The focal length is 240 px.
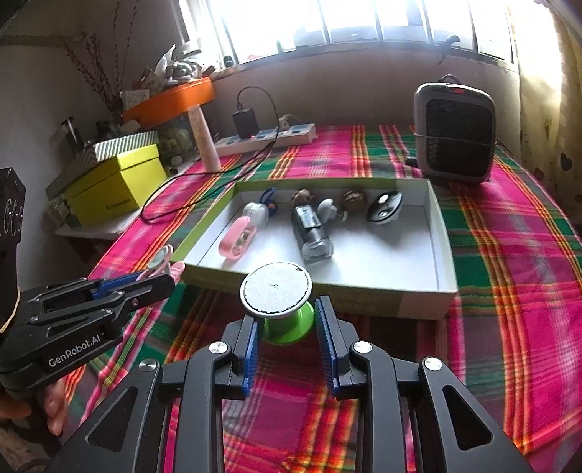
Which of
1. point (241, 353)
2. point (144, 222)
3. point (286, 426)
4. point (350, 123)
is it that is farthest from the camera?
point (350, 123)

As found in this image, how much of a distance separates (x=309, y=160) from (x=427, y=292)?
317 mm

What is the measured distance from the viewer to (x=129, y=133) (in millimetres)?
542

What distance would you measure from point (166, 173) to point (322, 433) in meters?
0.626

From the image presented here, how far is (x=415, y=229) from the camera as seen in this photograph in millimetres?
217

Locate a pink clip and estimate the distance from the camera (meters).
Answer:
[237,237], 0.230 meters

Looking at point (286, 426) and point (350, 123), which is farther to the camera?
point (350, 123)

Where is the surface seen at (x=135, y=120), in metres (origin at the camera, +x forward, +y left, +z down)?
(0.514, 0.447, -0.342)

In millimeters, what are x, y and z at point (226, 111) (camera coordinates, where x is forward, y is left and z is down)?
(641, 199, -391)

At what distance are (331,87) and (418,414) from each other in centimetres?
65.8

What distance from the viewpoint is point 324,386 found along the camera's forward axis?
131 millimetres

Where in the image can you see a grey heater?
[456, 134]

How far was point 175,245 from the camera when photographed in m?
0.290

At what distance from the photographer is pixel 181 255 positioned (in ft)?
0.709

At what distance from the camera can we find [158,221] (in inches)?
13.99

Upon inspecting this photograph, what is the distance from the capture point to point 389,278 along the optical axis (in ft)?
0.598

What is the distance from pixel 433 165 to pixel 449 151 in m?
0.031

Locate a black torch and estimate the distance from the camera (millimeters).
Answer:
(312,232), 213 millimeters

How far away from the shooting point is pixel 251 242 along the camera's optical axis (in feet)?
0.835

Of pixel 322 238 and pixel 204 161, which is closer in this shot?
pixel 322 238

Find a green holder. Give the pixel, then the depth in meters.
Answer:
(289,326), 0.114 meters
